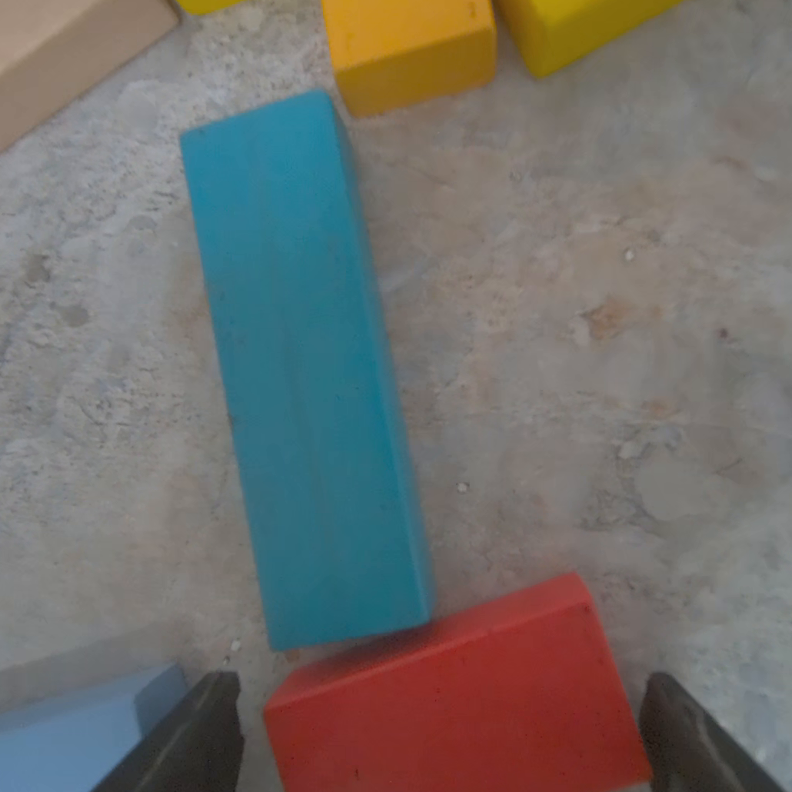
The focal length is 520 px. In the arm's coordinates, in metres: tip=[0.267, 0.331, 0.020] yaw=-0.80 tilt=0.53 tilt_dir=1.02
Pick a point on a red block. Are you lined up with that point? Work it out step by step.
Red block: at (464, 725)
Where the gripper would land: (437, 694)
Offset right in the image ≈ 0.006 m
Offset up in the image ≈ 0.001 m
Image right, in the arm's axes = (cos(yaw), sin(yaw)) = (cos(-0.80), sin(-0.80)) = (0.697, -0.717)
Image up, in the arm's axes = (-sin(yaw), cos(yaw)) = (0.717, 0.697)
Move = offset right · image right + offset up · image up = 0.006 · (0.697, -0.717) + 0.001 · (0.717, 0.697) = (0.005, -0.004) m
Target = tip + move = (0.267, 0.331) + (0.005, -0.004) = (0.272, 0.327) m
Distance to move = √(0.005² + (-0.004)²) = 0.006 m
Lined up (within 0.02 m)? 0.006 < 0.02, so yes
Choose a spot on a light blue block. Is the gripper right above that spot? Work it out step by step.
Light blue block: at (341, 555)
Where the gripper would land: (437, 694)
Offset right in the image ≈ -0.016 m
Offset up in the image ≈ 0.025 m
Image right, in the arm's axes = (cos(yaw), sin(yaw)) = (cos(-0.80), sin(-0.80)) = (0.697, -0.717)
Image up, in the arm's axes = (-sin(yaw), cos(yaw)) = (0.717, 0.697)
Move = offset right · image right + offset up · image up = -0.016 · (0.697, -0.717) + 0.025 · (0.717, 0.697) = (0.007, 0.029) m
Target = tip + move = (0.267, 0.331) + (0.007, 0.029) = (0.274, 0.360) m
Distance to move = √(0.007² + 0.029²) = 0.030 m
Lined up (within 0.02 m)? 0.030 ≥ 0.02, so no
